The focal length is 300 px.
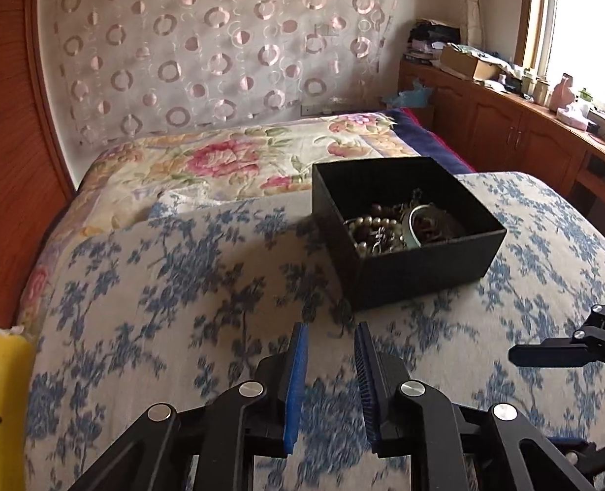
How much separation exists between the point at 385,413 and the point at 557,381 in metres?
0.198

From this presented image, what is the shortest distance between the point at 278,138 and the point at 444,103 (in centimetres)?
117.0

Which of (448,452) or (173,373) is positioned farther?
(173,373)

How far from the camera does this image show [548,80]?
3.615 ft

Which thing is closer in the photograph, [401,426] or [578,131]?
[401,426]

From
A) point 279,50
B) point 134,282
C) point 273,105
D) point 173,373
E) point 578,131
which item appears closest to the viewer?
point 173,373

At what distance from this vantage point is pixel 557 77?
1155 mm

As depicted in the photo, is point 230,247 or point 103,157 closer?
point 230,247

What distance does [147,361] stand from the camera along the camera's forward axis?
0.187 m

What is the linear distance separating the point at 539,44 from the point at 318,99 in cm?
160.8

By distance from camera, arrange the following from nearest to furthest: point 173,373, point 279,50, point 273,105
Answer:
point 173,373
point 279,50
point 273,105

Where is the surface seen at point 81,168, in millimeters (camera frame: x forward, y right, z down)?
(1707, -1610, -564)

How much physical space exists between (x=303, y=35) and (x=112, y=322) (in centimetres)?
202.2

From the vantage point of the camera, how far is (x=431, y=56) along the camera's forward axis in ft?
5.399

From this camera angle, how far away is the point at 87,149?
5.429 feet

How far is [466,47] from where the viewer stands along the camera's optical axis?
1.378 m

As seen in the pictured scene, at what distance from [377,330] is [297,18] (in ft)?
6.638

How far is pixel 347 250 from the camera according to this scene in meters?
0.201

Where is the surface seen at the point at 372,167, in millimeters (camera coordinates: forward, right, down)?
(281, 66, -76)

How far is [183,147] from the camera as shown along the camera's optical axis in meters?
1.159

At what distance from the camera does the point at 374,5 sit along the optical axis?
1532 mm

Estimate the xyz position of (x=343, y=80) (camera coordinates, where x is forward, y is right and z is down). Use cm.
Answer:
(188.2, 26.1, -115.6)

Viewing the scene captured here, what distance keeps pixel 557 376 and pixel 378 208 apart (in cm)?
21.7
